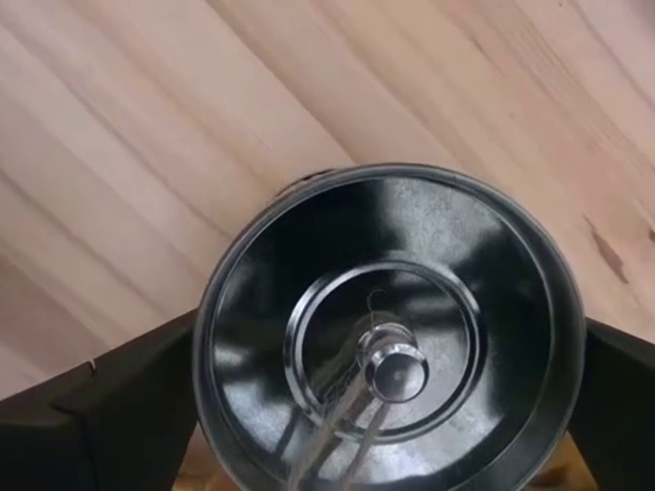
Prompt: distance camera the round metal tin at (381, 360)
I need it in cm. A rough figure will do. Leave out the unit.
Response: 8

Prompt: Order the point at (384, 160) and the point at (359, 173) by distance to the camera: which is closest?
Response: point at (359, 173)

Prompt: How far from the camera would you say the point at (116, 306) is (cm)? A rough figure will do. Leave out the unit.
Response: 16

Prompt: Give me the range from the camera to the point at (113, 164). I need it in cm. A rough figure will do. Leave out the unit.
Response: 16

